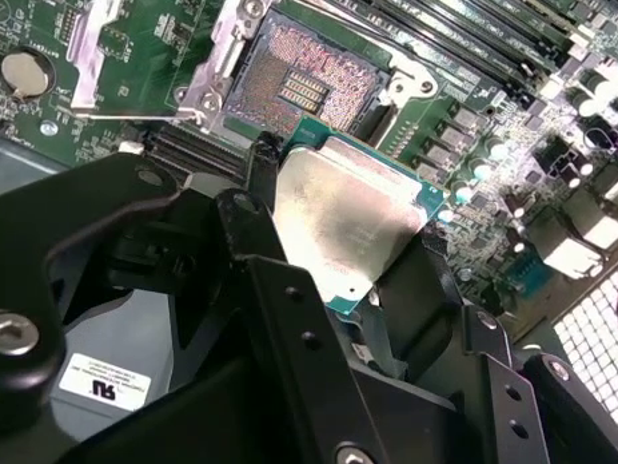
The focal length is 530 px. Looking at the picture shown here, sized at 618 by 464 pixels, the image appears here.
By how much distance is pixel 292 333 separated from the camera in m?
0.08

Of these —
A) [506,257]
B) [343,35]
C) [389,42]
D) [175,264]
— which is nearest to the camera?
[175,264]

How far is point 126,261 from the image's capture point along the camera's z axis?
10.1 centimetres

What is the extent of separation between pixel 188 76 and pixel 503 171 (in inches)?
6.20

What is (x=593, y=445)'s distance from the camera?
9.6 cm

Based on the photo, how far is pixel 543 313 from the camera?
27.8 centimetres

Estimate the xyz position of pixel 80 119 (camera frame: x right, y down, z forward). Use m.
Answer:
(-0.109, -0.053, 0.250)

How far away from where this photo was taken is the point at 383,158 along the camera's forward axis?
0.14 metres

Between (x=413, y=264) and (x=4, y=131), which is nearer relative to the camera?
(x=413, y=264)

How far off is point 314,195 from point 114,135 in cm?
15.4

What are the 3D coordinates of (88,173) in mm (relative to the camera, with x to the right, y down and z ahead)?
(-41, -11, 97)

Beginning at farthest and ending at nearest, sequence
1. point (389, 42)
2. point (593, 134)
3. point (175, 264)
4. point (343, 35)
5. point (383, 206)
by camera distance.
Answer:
1. point (593, 134)
2. point (343, 35)
3. point (389, 42)
4. point (383, 206)
5. point (175, 264)

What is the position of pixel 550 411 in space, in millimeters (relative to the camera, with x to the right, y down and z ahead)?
(49, 36, 105)

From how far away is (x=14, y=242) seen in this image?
0.245ft

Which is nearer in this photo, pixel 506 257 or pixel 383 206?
pixel 383 206

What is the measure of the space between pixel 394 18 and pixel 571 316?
0.17 m

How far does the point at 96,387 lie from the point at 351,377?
14.3 centimetres

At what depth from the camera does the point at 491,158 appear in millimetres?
253

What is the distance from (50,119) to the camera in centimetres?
25.1

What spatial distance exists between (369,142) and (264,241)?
0.16m

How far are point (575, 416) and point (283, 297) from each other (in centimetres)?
6.3

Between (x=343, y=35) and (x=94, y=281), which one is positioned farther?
(x=343, y=35)

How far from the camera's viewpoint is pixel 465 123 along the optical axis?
0.788 feet
